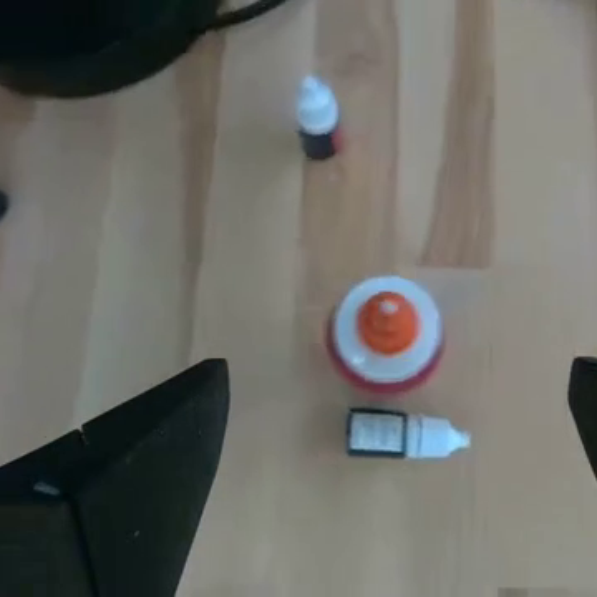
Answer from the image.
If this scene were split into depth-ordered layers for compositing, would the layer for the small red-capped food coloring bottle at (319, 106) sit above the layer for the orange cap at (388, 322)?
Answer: No
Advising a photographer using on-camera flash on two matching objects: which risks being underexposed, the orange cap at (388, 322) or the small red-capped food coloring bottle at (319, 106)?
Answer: The small red-capped food coloring bottle
